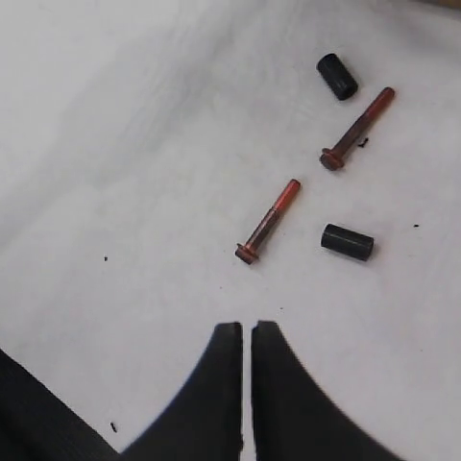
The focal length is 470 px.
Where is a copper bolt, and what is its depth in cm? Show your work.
Pixel: (248, 252)
Edge pixels: (242, 259), (300, 187)
Size in the image = √((300 - 242)² + (259 - 187)²) = 92 px
True size ≈ 7.4 cm
Depth = focal length · true size / size in the image = 470 · 7.4 / 92 = 37.8 cm
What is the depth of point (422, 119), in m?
0.356
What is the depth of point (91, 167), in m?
0.449
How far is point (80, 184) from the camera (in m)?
0.449
